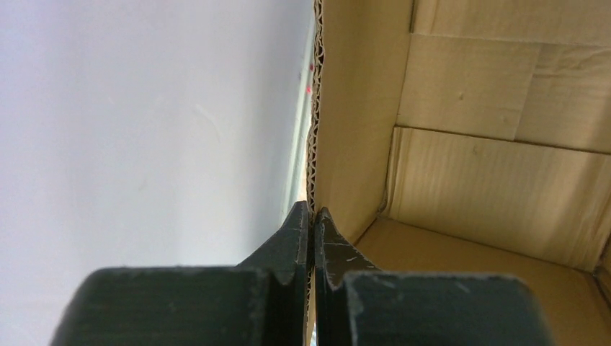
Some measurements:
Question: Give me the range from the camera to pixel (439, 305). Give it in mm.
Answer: About 34 mm.

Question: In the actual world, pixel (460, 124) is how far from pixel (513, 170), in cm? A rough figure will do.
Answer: 6 cm or so.

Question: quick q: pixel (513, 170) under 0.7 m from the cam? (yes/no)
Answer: yes

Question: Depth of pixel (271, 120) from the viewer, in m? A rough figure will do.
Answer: Depth: 0.41 m.

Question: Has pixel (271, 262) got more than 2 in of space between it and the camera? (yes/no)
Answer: yes

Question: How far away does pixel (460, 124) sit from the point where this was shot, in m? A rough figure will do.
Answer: About 0.28 m from the camera.

